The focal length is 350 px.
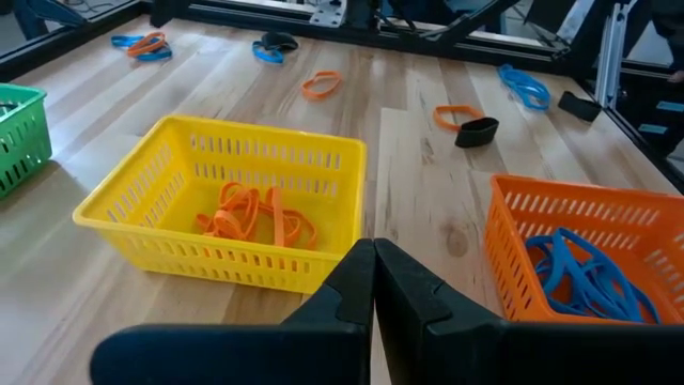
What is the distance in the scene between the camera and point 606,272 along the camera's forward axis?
9.51 inches

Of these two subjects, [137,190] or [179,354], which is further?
[137,190]

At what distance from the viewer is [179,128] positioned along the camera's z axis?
0.258 meters

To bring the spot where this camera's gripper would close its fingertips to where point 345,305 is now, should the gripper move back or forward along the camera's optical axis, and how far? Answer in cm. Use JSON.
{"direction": "back", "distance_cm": 4.6}

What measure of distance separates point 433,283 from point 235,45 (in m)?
0.538

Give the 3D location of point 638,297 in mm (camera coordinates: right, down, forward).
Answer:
(205, 71, 238)

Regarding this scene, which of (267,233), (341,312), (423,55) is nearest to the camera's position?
(341,312)

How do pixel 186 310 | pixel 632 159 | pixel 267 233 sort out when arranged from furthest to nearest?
pixel 632 159
pixel 267 233
pixel 186 310

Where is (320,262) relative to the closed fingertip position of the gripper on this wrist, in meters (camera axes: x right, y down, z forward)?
(-0.023, 0.016, 0.073)

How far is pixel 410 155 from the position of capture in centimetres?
35.1

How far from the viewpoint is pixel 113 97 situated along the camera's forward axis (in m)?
0.374

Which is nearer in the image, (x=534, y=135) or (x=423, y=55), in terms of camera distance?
(x=534, y=135)

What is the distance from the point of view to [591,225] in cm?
26.3

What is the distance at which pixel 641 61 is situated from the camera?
590mm

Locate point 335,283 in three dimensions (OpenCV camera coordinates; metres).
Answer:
(-0.002, 0.019, 0.073)

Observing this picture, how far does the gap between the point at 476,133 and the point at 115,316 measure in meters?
0.347

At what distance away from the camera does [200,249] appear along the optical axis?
0.612ft

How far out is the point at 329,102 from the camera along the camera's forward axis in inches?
16.38

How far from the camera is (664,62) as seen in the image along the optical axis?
599mm

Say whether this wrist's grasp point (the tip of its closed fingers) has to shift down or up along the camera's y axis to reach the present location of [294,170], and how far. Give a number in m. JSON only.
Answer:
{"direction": "up", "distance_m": 0.038}

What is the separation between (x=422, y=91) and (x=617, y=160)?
0.239 meters

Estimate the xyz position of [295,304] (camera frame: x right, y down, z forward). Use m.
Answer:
(-0.031, 0.068, 0.217)

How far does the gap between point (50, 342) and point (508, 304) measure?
26.7 cm

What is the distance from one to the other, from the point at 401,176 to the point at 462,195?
57mm

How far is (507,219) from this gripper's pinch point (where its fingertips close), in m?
0.139

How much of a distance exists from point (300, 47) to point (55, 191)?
387 mm

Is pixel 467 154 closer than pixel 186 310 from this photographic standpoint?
No
